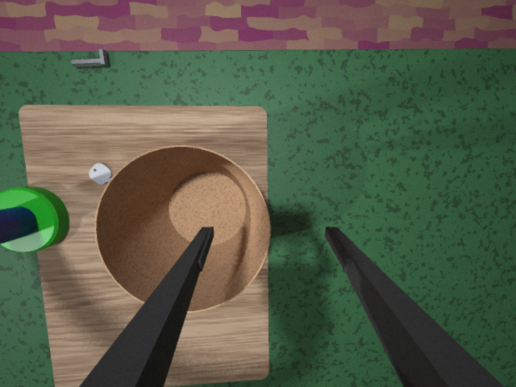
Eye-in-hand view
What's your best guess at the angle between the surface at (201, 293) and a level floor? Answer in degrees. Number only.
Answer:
86
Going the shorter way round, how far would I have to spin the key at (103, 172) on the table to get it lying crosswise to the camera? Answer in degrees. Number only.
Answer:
40
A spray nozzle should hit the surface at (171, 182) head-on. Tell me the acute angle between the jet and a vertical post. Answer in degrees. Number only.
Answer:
71
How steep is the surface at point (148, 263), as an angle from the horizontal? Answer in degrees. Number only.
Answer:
83
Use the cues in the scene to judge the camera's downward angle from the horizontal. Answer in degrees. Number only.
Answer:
83
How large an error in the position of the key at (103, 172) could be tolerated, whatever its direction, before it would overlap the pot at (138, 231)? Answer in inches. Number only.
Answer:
2.6
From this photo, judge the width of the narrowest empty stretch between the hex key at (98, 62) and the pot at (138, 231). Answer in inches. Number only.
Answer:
6.6
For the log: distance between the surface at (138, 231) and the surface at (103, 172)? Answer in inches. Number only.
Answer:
4.5
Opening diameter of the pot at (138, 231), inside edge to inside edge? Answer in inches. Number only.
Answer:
6.1
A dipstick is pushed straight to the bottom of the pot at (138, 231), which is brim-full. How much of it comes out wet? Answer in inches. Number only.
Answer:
4.6
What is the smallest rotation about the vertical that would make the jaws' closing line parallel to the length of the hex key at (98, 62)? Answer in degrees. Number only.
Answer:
5
